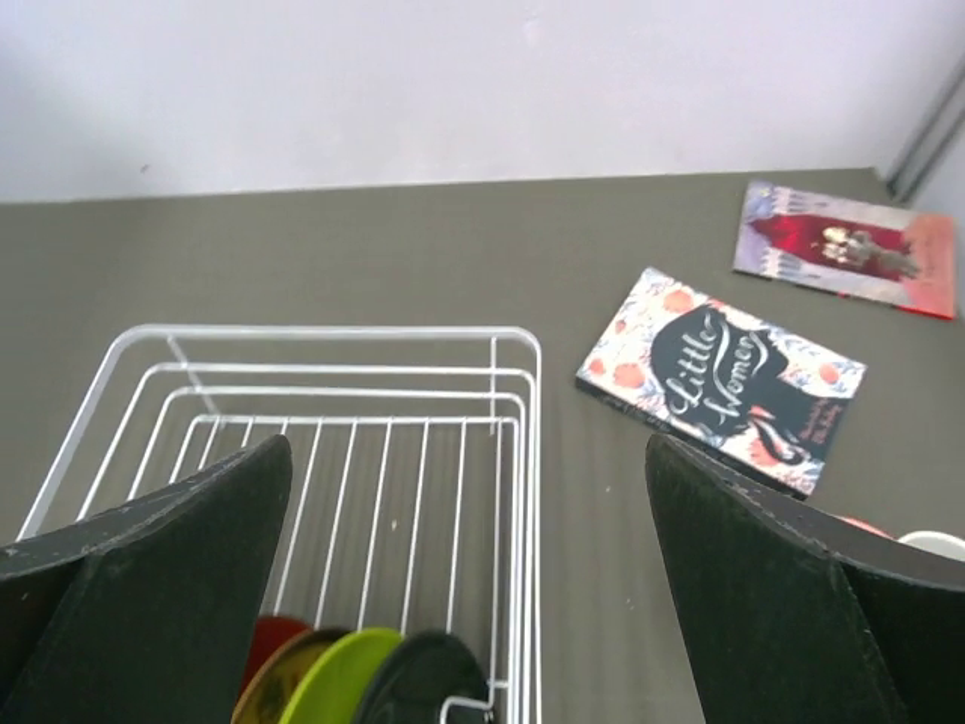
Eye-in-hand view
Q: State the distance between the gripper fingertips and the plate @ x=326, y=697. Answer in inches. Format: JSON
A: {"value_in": 8.5}
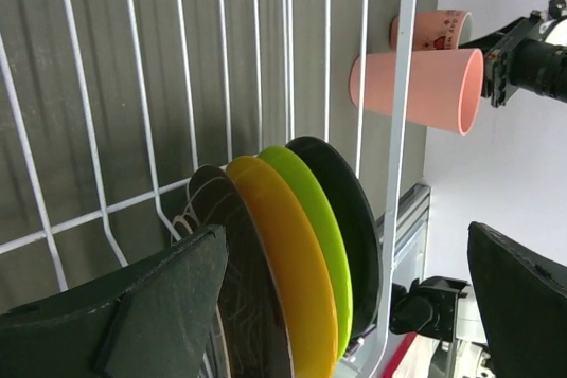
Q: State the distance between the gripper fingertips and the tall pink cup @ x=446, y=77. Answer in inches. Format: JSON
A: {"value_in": 11.4}
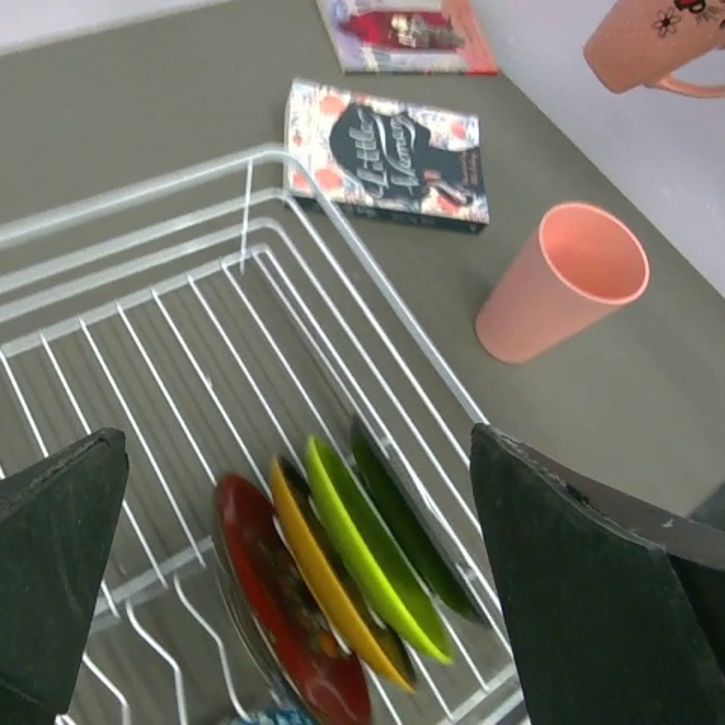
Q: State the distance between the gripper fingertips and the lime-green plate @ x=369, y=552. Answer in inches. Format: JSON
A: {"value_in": 6.5}
